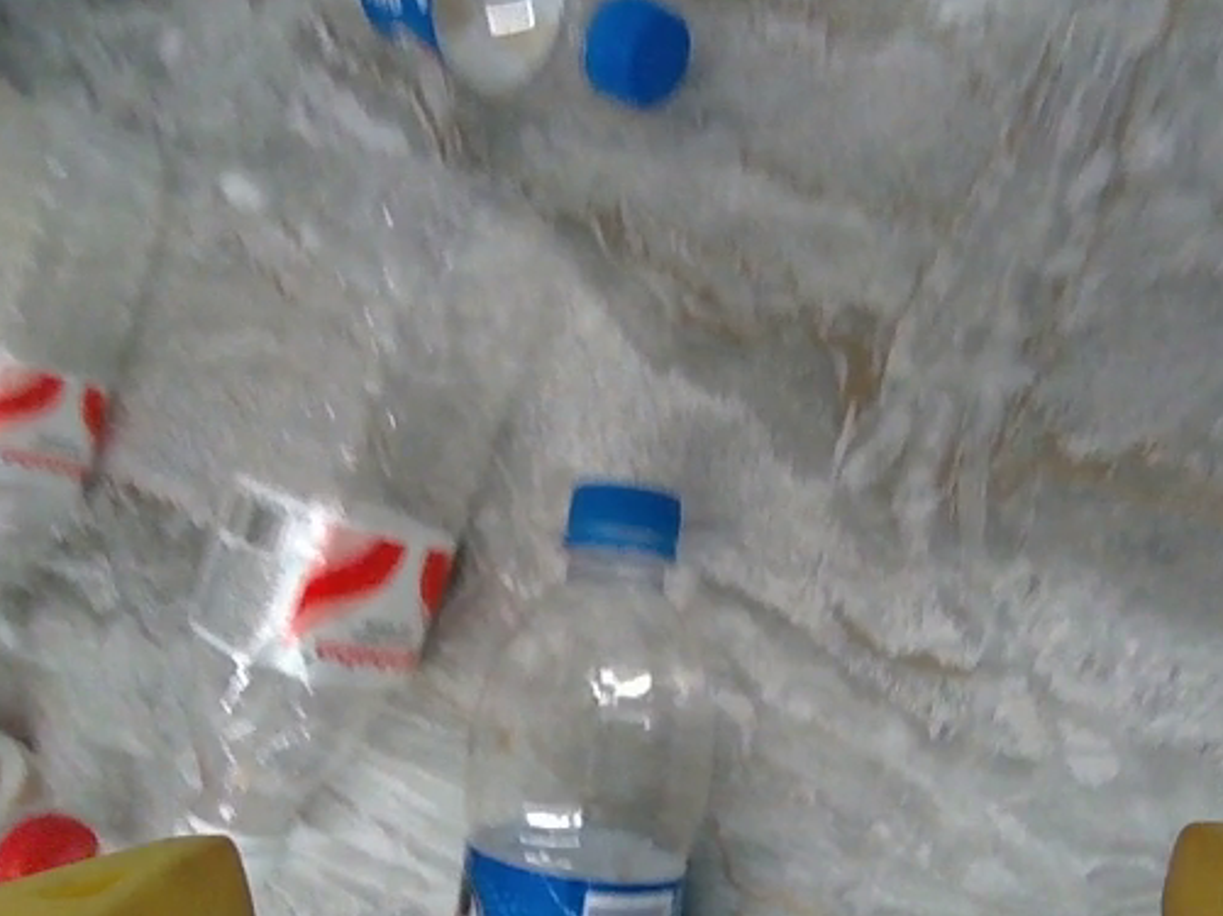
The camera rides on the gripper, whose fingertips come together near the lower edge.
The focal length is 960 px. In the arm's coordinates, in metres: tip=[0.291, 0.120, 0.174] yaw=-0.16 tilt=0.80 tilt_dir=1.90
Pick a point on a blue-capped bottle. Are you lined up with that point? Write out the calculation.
Blue-capped bottle: at (491, 1)
Spot straight below the gripper: (994, 800)
Gap right in the picture: about -0.121 m
Gap up in the picture: about 0.241 m
Picture right, in the arm's axes = (cos(yaw), sin(yaw)) = (cos(-0.16), sin(-0.16)) = (0.987, -0.159)
Picture up, in the arm's axes = (-sin(yaw), cos(yaw)) = (0.159, 0.987)
Move = gap right * picture right + gap up * picture up = -0.121 * (0.987, -0.159) + 0.241 * (0.159, 0.987) = (-0.081, 0.257) m
Target = tip + move = (0.291, 0.120) + (-0.081, 0.257) = (0.210, 0.377) m
Distance to move = sqrt((-0.081)^2 + 0.257^2) = 0.269 m
Lined up (within 0.02 m)? 0.269 >= 0.02, so no
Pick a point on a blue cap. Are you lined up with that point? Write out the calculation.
Blue cap: at (638, 37)
Spot straight below the gripper: (994, 800)
Gap right in the picture: about -0.072 m
Gap up in the picture: about 0.212 m
Picture right, in the arm's axes = (cos(yaw), sin(yaw)) = (cos(-0.16), sin(-0.16)) = (0.987, -0.159)
Picture up, in the arm's axes = (-sin(yaw), cos(yaw)) = (0.159, 0.987)
Move = gap right * picture right + gap up * picture up = -0.072 * (0.987, -0.159) + 0.212 * (0.159, 0.987) = (-0.037, 0.221) m
Target = tip + move = (0.291, 0.120) + (-0.037, 0.221) = (0.254, 0.341) m
Distance to move = sqrt((-0.037)^2 + 0.221^2) = 0.224 m
Lined up (within 0.02 m)? 0.224 >= 0.02, so no
